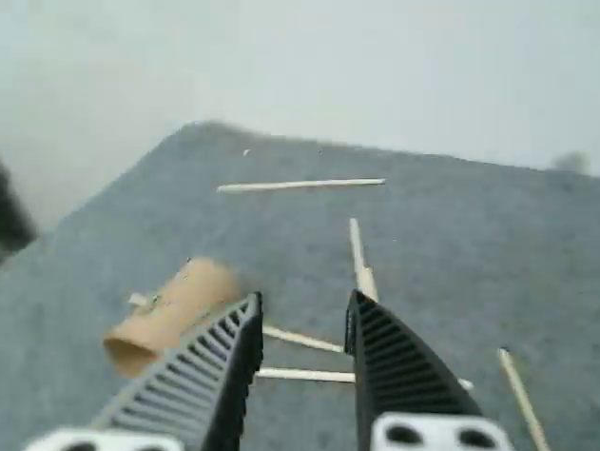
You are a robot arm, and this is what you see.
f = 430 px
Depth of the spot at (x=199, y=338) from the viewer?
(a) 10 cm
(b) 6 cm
a
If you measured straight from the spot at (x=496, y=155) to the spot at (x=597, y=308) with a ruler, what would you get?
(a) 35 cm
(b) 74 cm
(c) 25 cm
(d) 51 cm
c
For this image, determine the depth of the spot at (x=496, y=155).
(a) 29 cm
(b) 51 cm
b
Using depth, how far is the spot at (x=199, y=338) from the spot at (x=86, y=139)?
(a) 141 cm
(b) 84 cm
b
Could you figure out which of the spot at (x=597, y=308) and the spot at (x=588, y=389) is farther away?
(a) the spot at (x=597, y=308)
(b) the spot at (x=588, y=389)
a
